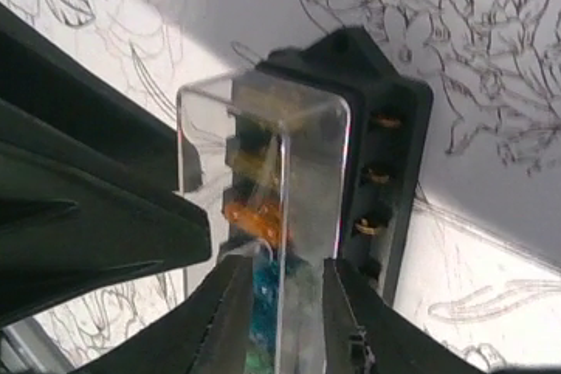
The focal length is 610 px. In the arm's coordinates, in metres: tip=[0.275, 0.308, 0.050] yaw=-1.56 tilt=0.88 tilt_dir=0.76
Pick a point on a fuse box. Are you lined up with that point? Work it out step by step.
Fuse box: pixel (309, 138)
Where the gripper would land if lowered straight down: (293, 259)
Offset right in the picture ~ 0.004 m
Offset up in the picture ~ 0.032 m
Picture right, in the arm's axes = (cos(yaw), sin(yaw)) = (cos(-1.56), sin(-1.56)) = (0.011, -1.000)
Picture up, in the arm's axes = (-sin(yaw), cos(yaw)) = (1.000, 0.011)
Move = offset right * picture right + offset up * picture up = 0.004 * (0.011, -1.000) + 0.032 * (1.000, 0.011) = (0.032, -0.004) m
Target = tip + move = (0.275, 0.308) + (0.032, -0.004) = (0.307, 0.304) m
Distance to move = sqrt(0.032**2 + (-0.004)**2) = 0.032 m
Lined up (within 0.02 m)? 0.032 >= 0.02, so no
